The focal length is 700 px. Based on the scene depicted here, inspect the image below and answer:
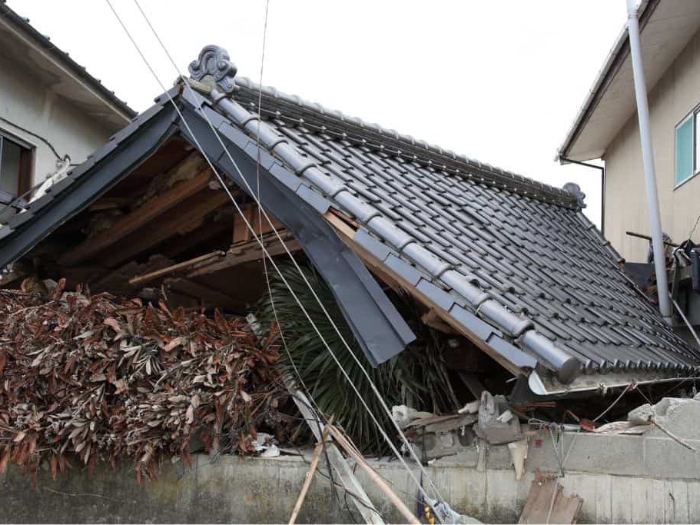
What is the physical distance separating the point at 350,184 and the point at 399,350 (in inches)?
64.8

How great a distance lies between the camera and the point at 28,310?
5524 mm

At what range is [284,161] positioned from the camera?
17.5 ft

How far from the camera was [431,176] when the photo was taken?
26.0 ft

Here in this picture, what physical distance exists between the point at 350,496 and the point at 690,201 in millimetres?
7335

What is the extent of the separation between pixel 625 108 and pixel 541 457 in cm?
968

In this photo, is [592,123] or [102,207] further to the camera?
[592,123]

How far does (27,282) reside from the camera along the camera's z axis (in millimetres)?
6135

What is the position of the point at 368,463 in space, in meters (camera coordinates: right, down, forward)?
(0.14, 1.48, 5.15)

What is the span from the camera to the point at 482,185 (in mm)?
9112

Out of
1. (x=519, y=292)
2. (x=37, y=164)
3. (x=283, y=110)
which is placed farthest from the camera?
(x=37, y=164)

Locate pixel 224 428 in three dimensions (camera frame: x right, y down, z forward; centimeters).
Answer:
(-95, 125, 528)

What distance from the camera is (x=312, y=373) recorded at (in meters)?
5.81

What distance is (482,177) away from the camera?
363 inches

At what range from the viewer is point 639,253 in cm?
1279

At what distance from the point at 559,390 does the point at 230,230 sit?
4448mm

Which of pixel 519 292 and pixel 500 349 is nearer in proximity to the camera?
pixel 500 349

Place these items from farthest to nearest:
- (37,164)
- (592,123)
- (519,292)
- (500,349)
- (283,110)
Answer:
(592,123) → (37,164) → (283,110) → (519,292) → (500,349)

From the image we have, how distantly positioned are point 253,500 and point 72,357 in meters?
1.69

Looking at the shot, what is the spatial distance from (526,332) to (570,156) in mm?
12166

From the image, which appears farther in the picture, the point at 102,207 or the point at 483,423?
the point at 102,207

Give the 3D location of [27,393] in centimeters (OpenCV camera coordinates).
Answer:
(-245, 100, 529)

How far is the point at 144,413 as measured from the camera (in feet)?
16.3
